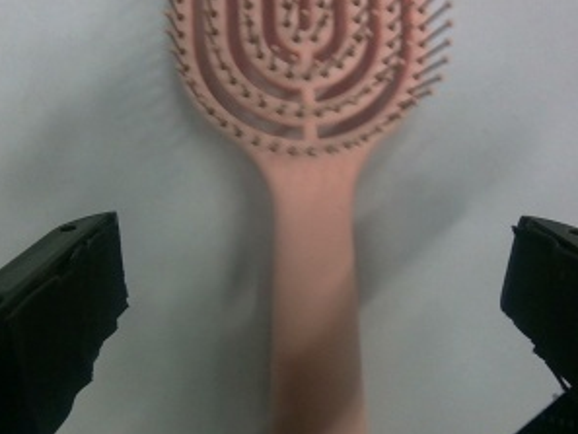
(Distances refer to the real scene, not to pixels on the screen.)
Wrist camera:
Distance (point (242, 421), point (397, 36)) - 13 centimeters
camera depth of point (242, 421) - 14 centimeters
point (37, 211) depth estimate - 13 centimeters
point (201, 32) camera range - 12 centimeters
